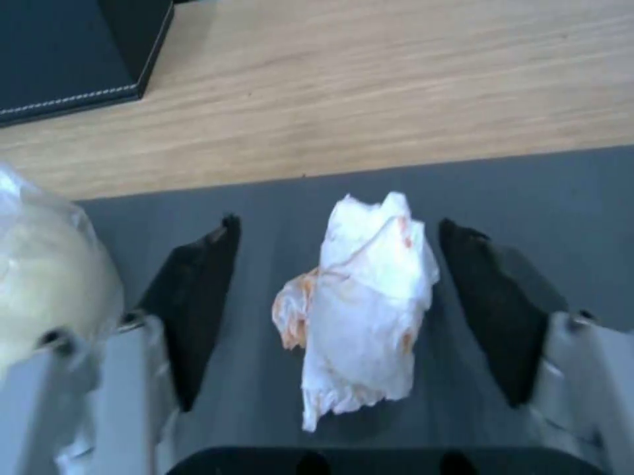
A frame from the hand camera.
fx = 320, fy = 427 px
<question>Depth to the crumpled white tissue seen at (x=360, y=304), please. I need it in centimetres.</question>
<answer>10.1 cm</answer>
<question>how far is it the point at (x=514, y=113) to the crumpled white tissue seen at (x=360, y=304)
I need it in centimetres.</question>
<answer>14.7 cm</answer>
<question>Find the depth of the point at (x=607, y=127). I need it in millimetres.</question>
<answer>170 mm</answer>
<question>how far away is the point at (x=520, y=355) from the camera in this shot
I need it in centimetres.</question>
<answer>8.9 cm</answer>
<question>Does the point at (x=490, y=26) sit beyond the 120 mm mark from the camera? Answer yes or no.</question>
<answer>yes</answer>
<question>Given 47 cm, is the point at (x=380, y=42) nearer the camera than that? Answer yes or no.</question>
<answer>yes</answer>
